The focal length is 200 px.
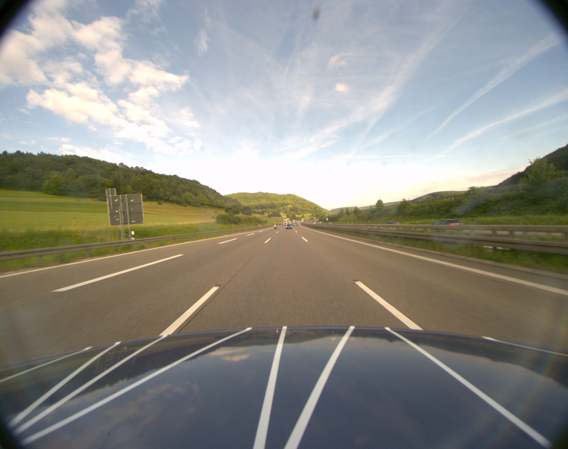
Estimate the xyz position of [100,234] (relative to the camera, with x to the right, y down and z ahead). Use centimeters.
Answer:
(-1578, 63, 1709)

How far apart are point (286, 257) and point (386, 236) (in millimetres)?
8038

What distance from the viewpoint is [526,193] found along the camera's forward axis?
124 ft

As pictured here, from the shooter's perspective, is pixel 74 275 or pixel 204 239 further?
pixel 204 239

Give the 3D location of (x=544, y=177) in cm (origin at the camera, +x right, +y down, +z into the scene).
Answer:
(4538, -857, 3496)

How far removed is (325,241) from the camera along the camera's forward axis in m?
17.3

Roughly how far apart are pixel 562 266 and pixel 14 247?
24.1m

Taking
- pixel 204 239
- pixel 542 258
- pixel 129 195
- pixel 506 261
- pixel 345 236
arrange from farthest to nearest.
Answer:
pixel 204 239 > pixel 345 236 > pixel 129 195 > pixel 506 261 > pixel 542 258

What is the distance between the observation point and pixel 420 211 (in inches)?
2447

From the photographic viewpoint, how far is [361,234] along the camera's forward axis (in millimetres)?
19181

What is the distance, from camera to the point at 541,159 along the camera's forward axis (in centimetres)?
3605

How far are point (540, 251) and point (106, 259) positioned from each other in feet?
57.2

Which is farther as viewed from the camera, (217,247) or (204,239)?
(204,239)

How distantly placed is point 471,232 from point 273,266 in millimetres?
7848

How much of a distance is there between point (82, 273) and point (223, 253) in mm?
5817

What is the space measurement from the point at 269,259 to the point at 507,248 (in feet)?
27.5

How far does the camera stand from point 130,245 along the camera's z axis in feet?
44.1

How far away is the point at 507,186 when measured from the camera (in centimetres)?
4497

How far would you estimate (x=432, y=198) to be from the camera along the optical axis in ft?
216

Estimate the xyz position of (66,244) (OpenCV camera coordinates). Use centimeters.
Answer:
(-1562, 127, 1424)

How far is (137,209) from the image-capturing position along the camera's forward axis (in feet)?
55.0

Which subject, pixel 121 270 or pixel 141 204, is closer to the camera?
pixel 121 270

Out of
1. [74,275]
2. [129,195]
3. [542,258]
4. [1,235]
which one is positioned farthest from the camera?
[129,195]
